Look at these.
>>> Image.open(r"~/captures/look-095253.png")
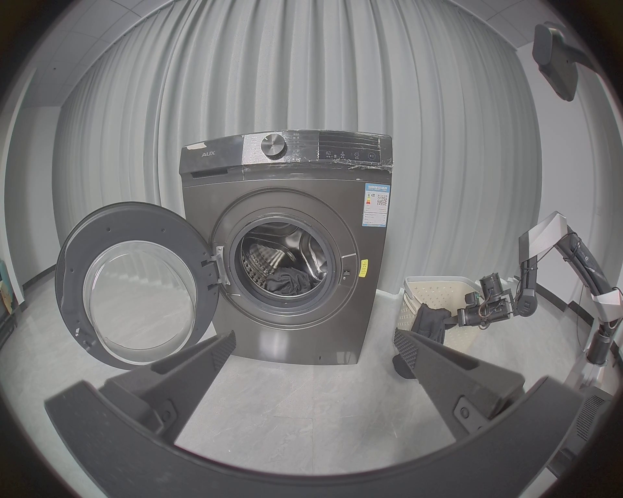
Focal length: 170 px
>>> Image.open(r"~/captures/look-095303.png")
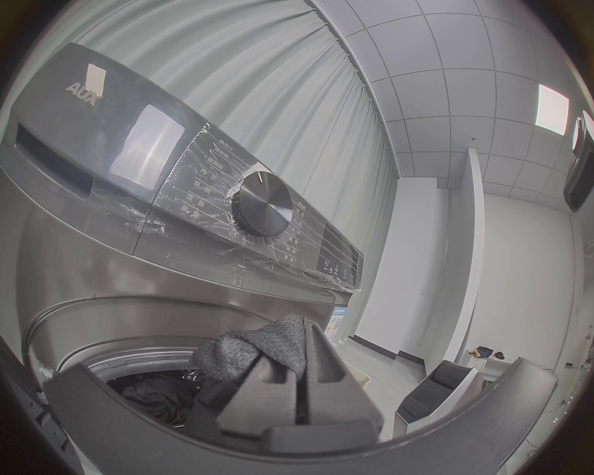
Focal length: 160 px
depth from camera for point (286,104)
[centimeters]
76.7 cm
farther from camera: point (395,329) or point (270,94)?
Point (395,329)
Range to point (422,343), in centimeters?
165.6 cm
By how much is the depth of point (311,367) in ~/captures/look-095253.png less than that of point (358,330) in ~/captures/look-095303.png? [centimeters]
150.0 cm
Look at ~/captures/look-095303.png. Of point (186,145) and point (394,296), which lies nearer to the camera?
Point (186,145)
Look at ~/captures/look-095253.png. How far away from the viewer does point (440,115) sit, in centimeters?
69.9 cm
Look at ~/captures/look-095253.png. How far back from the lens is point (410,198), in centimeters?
91.0 cm
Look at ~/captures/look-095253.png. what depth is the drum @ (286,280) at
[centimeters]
63.6 cm
